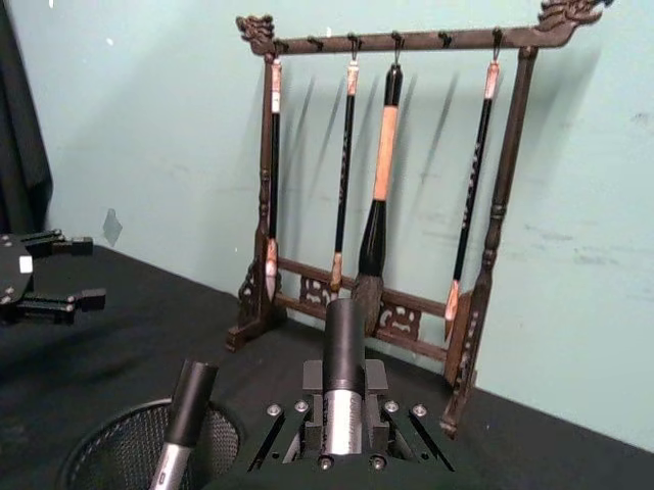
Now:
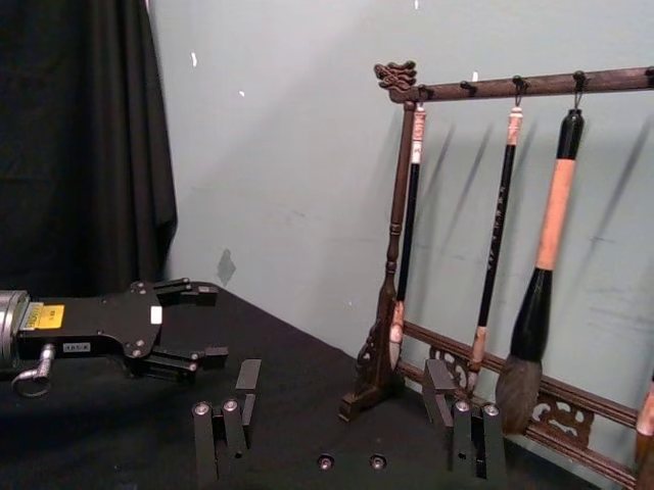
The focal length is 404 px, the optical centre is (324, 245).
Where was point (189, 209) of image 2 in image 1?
[65, 169]
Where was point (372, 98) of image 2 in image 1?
[241, 51]
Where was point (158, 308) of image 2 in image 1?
[28, 258]
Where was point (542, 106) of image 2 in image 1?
[381, 62]
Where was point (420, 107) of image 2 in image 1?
[276, 60]
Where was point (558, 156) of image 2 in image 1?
[385, 104]
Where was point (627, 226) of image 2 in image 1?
[444, 163]
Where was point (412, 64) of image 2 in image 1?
[269, 18]
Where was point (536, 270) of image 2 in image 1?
[374, 201]
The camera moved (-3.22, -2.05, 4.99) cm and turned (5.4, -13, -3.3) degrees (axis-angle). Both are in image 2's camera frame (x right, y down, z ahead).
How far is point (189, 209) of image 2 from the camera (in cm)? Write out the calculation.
In image 1: (65, 169)
Lens distortion: small
With the camera's turn undone = (65, 169) rotated by (-5.4, 13, 3.3) degrees = (185, 203)
Shift in y = 203 - 209 = -6 px, too small to triangulate
Depth ≈ 90.8 cm
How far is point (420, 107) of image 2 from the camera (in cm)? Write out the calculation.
In image 1: (276, 60)
Lens distortion: small
With the camera's turn undone = (276, 60) rotated by (-5.4, 13, 3.3) degrees = (377, 104)
Shift in x = 377 - 420 = -43 px
Pixels from centre = 377 - 324 = 53 px
Depth = (focal length · move right - pixels from centre · move ahead) / shift = (404 · (-3.22) - 53 · 4.99) / (-43) = (-1300.88 - 264.47) / (-43) = -1565.35 / (-43) = 36.4 cm
